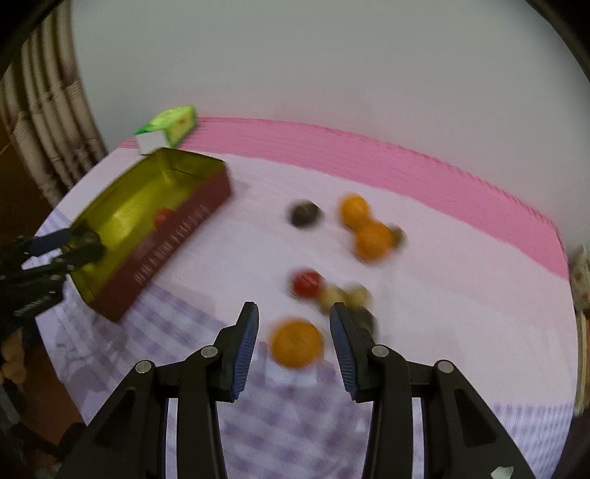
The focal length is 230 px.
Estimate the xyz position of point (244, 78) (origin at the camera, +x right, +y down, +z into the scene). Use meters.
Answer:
(-0.106, -0.370, 0.378)

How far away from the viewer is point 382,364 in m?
0.068

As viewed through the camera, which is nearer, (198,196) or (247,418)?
(247,418)

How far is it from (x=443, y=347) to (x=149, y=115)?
2.939 feet

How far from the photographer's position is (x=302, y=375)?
16.7 centimetres

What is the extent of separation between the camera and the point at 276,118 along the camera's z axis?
17.24 inches

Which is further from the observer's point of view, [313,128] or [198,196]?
[313,128]

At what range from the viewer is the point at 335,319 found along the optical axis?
0.106 m

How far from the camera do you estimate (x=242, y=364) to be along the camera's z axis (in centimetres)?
7.8

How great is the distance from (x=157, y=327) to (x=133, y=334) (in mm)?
33

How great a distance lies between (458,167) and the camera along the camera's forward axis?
1.127ft

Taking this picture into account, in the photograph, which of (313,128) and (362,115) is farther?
(313,128)

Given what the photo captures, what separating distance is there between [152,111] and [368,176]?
0.686m

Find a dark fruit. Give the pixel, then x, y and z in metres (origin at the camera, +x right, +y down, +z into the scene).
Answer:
(304,214), at (0.012, -0.040, 0.248)

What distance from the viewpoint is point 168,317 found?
19.4cm

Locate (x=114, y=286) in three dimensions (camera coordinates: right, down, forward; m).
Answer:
(-0.173, 0.035, 0.168)

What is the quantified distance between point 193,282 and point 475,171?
0.518 meters

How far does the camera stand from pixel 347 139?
0.386 meters
